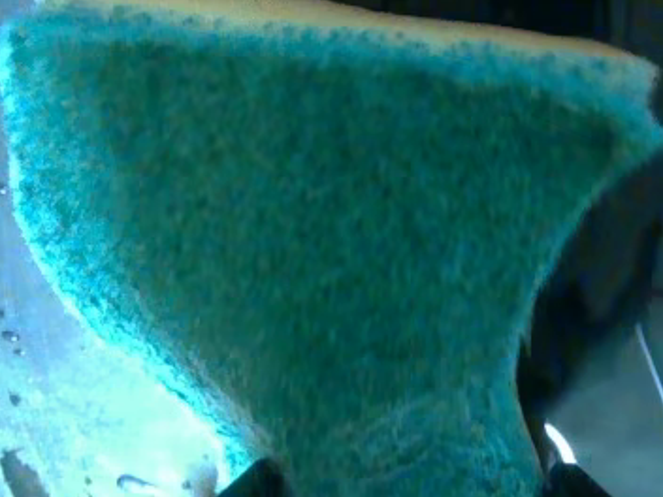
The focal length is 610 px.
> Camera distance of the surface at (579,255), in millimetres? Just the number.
89
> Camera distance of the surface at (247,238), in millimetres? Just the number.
74
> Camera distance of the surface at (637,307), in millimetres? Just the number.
89
